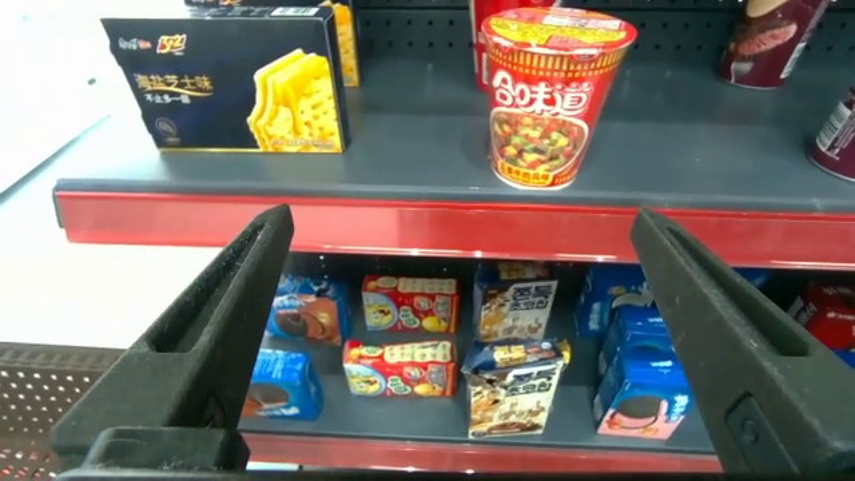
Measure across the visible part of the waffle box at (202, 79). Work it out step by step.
Actual size ≈ 15.0 cm
Edge pixels: (127, 79), (342, 79)
Apparent size = 342 − 127 = 215 px
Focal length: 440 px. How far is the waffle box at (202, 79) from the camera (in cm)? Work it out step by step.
Distance = focal length × actual size / apparent size = 440 × 15.0 / 215 = 30.7 cm
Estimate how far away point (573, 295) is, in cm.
70.3
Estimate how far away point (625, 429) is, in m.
0.54
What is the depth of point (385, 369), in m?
0.54
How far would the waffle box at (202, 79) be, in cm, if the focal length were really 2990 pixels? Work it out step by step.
Distance = focal length × actual size / apparent size = 2990 × 15.0 / 215 = 208.6 cm
